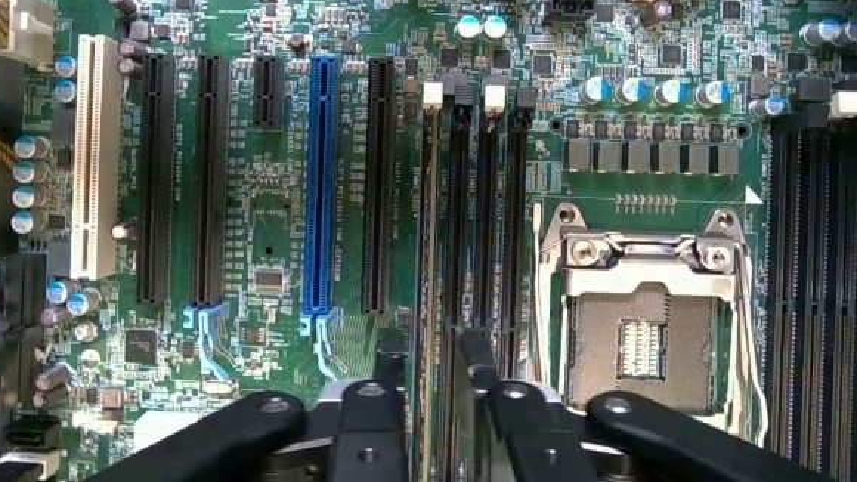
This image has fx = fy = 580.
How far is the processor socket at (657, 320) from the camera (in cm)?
20.5
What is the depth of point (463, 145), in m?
0.206
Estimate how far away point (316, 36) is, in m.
0.213
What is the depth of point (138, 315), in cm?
21.5
